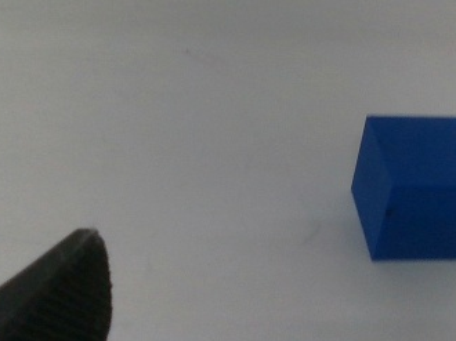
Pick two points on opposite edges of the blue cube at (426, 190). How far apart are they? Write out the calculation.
Actual size ≈ 6.8 cm
Edges: (426, 118), (426, 258)
Apparent size = 258 - 118 = 140 px
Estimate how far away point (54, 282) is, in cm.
9.2
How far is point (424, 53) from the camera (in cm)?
47.1
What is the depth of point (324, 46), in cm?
46.3
